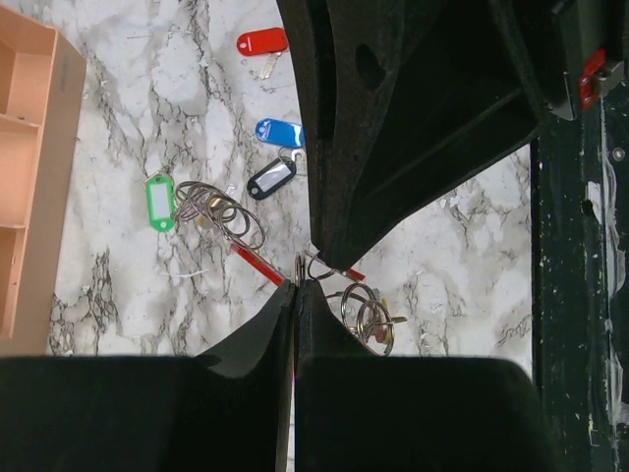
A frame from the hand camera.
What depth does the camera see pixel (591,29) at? 0.078 m.
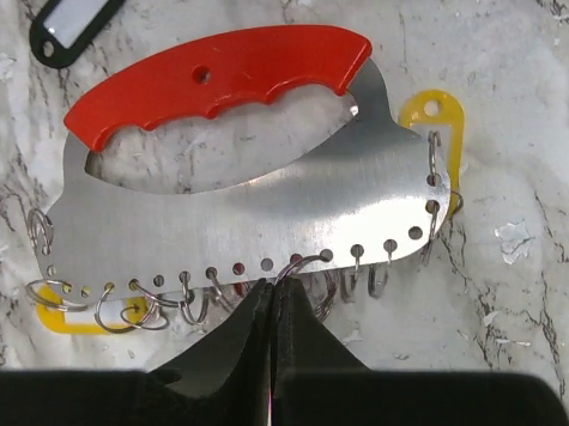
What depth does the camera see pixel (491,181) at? 0.164 m.
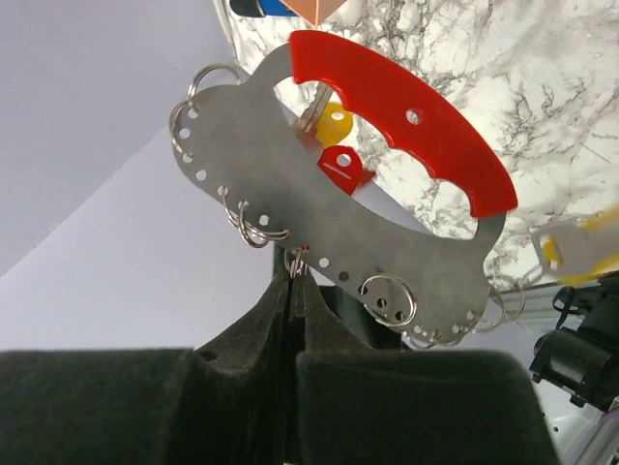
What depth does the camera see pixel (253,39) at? 0.679 m.
